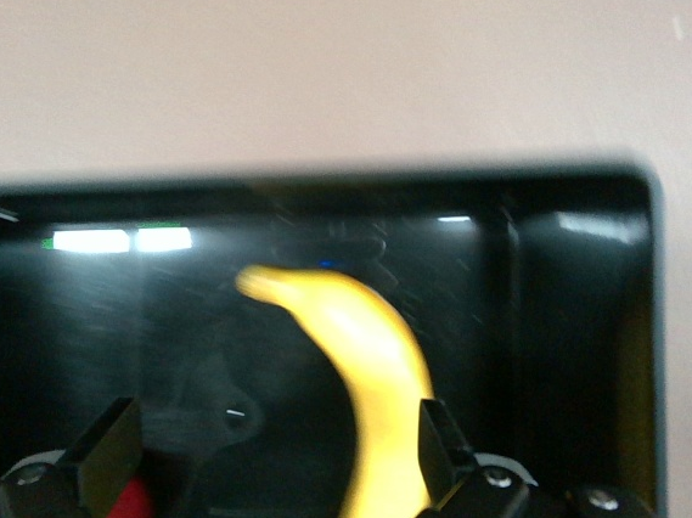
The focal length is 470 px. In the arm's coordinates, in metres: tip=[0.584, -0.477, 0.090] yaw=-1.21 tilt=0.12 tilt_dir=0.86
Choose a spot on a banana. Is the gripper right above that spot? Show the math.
Banana: pixel (372, 376)
Where the gripper would land: (299, 367)
Gap right in the picture: about 0.036 m
Gap up in the picture: about 0.002 m
Picture right, in the arm's axes = (cos(yaw), sin(yaw)) = (cos(-1.21), sin(-1.21)) = (0.353, -0.936)
Picture up, in the arm's axes = (-sin(yaw), cos(yaw)) = (0.936, 0.353)
Move = gap right * picture right + gap up * picture up = 0.036 * (0.353, -0.936) + 0.002 * (0.936, 0.353) = (0.015, -0.033) m
Goal = tip + move = (0.584, -0.477) + (0.015, -0.033) = (0.599, -0.510) m
Distance to move = sqrt(0.015^2 + (-0.033)^2) = 0.036 m
Lined up (within 0.02 m)? 0.036 >= 0.02, so no
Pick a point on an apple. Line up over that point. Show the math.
Apple: pixel (128, 513)
Where the gripper would land: (299, 367)
Gap right in the picture: about -0.082 m
Gap up in the picture: about -0.063 m
Picture right, in the arm's axes = (cos(yaw), sin(yaw)) = (cos(-1.21), sin(-1.21)) = (0.353, -0.936)
Picture up, in the arm's axes = (-sin(yaw), cos(yaw)) = (0.936, 0.353)
Move = gap right * picture right + gap up * picture up = -0.082 * (0.353, -0.936) + (-0.063) * (0.936, 0.353) = (-0.088, 0.055) m
Goal = tip + move = (0.584, -0.477) + (-0.088, 0.055) = (0.496, -0.422) m
Distance to move = sqrt((-0.088)^2 + 0.055^2) = 0.104 m
Already lined up (within 0.02 m)? 0.104 >= 0.02, so no
